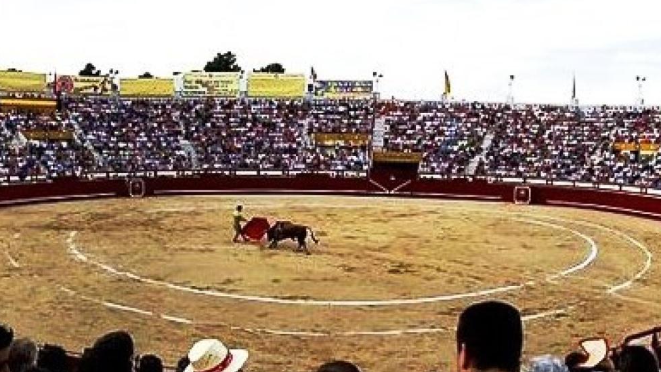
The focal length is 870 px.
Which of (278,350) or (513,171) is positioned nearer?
(278,350)

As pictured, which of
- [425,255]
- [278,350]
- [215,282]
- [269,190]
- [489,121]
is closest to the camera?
[278,350]

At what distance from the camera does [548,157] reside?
4395 centimetres

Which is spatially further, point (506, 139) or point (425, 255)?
point (506, 139)

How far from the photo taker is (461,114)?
5001 centimetres

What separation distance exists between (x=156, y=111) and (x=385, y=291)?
33100 mm

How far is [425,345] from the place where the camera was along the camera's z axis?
14119 mm

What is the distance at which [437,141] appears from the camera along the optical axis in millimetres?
47324

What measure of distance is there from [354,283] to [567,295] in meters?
4.52

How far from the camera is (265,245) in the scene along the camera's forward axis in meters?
24.0

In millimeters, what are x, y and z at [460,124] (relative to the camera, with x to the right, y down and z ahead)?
(7320, -3460, 48882)

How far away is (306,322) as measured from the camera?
15574 mm

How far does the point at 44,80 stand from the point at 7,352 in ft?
153

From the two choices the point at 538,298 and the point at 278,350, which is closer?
the point at 278,350

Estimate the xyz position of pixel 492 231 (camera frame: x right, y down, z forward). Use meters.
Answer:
(5.21, 1.46, 27.97)

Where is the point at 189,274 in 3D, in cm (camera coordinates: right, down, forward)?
(-321, 202, 1988)

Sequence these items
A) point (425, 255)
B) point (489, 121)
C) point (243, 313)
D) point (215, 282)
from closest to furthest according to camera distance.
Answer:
point (243, 313) < point (215, 282) < point (425, 255) < point (489, 121)

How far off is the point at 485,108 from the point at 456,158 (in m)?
6.49

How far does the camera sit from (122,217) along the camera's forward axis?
3044 centimetres

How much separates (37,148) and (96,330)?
28958 mm

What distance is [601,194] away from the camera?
1431 inches

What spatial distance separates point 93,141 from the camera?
44250mm

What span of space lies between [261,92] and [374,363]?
128 ft
